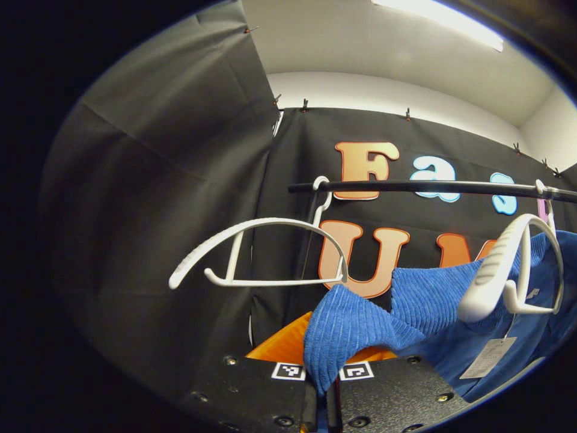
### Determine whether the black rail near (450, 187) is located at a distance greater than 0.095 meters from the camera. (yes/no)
yes

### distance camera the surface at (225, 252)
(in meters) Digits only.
0.610

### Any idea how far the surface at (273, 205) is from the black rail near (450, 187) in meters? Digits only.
0.632

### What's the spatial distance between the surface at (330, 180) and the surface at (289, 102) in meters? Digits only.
0.629

